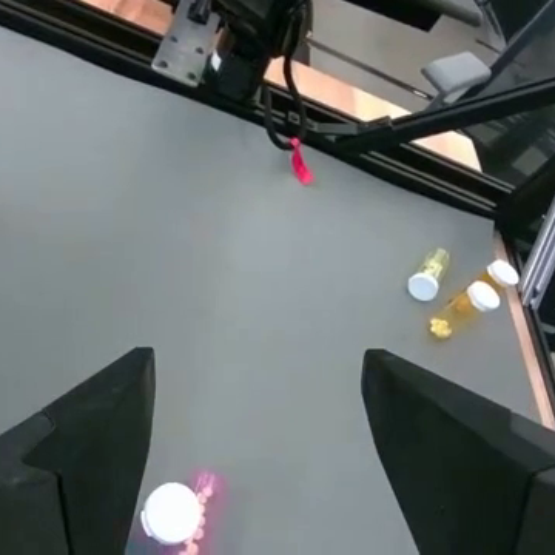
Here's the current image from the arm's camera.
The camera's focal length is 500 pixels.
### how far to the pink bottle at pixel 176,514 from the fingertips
Approx. 154 millimeters.

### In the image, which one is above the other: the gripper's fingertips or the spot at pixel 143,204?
The spot at pixel 143,204.

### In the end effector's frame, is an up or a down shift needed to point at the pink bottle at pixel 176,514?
Down.

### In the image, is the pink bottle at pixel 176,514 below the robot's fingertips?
Yes.

